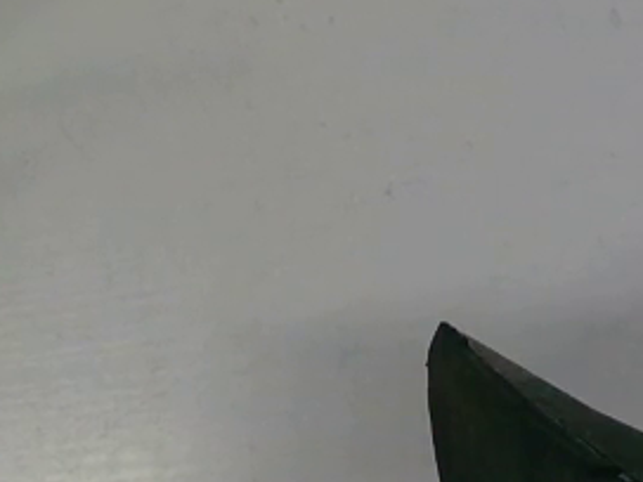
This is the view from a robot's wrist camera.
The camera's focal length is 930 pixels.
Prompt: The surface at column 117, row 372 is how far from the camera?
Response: 28.6cm

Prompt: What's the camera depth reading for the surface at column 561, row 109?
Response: 30.8cm

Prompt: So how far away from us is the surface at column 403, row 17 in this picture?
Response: 32.8cm

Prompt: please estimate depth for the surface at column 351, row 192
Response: 30.3cm

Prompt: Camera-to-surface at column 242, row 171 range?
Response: 31.0cm

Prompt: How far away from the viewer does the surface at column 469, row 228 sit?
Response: 29.5cm

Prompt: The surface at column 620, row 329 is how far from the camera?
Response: 27.9cm

